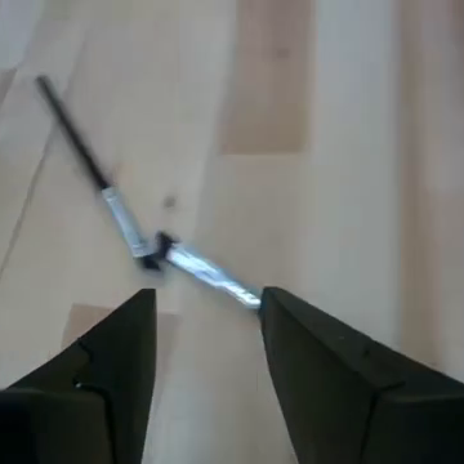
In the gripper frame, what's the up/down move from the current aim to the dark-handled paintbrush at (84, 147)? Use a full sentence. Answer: Looking through the wrist camera, the vertical separation between the gripper's forward line and the dark-handled paintbrush at (84, 147) is 2.5 cm up.
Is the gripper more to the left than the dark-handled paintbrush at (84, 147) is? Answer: No.
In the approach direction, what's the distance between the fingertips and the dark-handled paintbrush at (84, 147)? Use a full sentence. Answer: Ignoring sideways offset, the dark-handled paintbrush at (84, 147) is ahead of the fingertips along the gripper's axis by 11.7 cm.
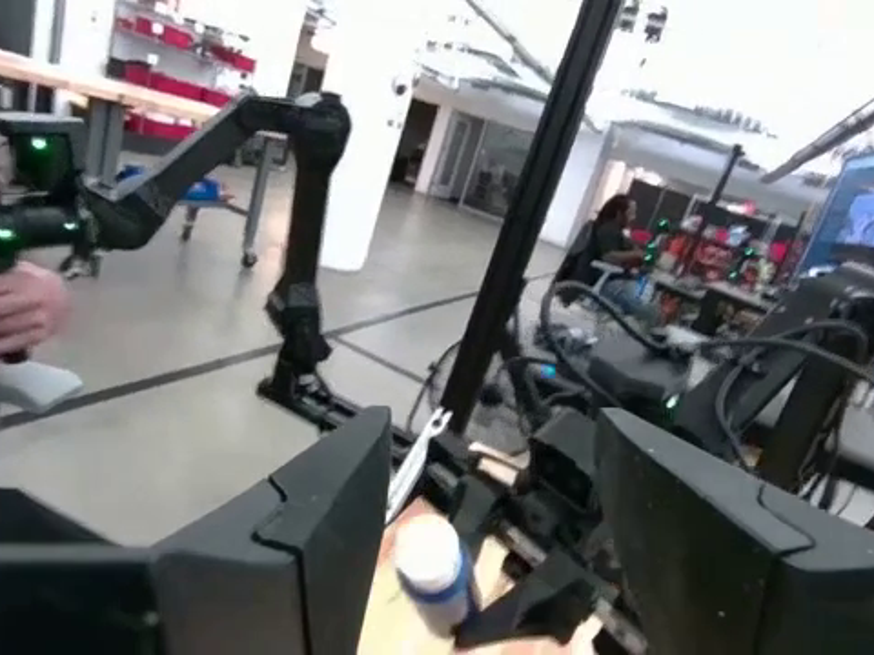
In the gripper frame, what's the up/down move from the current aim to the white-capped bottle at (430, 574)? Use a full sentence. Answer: Looking through the wrist camera, the vertical separation between the gripper's forward line and the white-capped bottle at (430, 574) is 12.3 cm down.
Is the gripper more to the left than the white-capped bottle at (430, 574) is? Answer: No.
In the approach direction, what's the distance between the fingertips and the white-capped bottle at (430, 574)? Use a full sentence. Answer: Ignoring sideways offset, the white-capped bottle at (430, 574) is ahead of the fingertips along the gripper's axis by 9.5 cm.
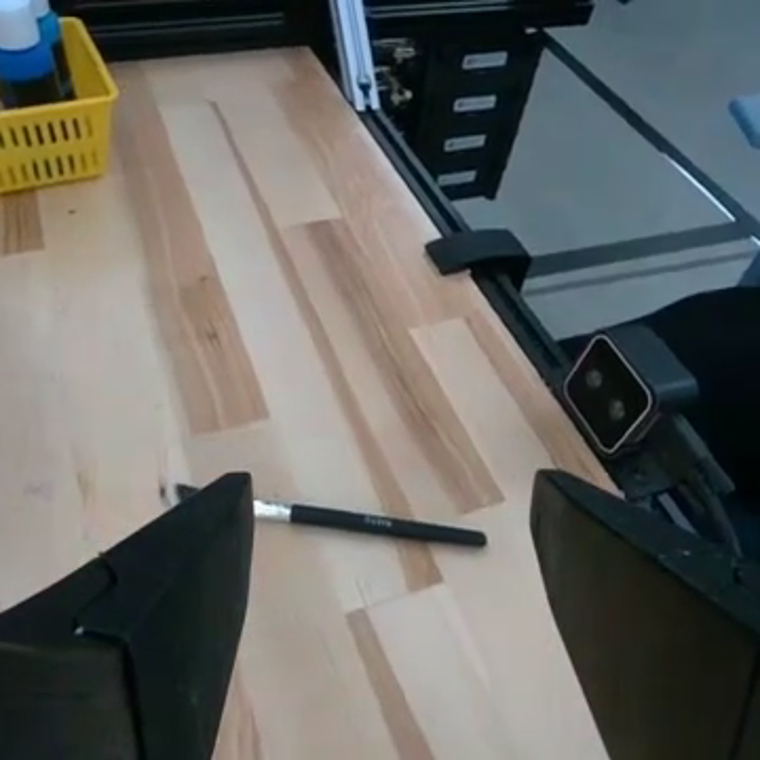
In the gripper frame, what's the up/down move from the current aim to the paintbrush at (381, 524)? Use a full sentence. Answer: Looking through the wrist camera, the vertical separation between the gripper's forward line and the paintbrush at (381, 524) is 9.9 cm down.
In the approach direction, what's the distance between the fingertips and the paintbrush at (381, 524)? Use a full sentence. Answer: Ignoring sideways offset, the paintbrush at (381, 524) is ahead of the fingertips along the gripper's axis by 15.7 cm.
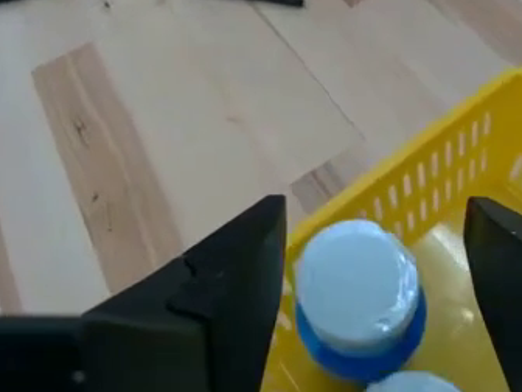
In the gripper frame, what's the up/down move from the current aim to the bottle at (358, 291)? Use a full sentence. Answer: Looking through the wrist camera, the vertical separation between the gripper's forward line and the bottle at (358, 291) is 1.6 cm down.
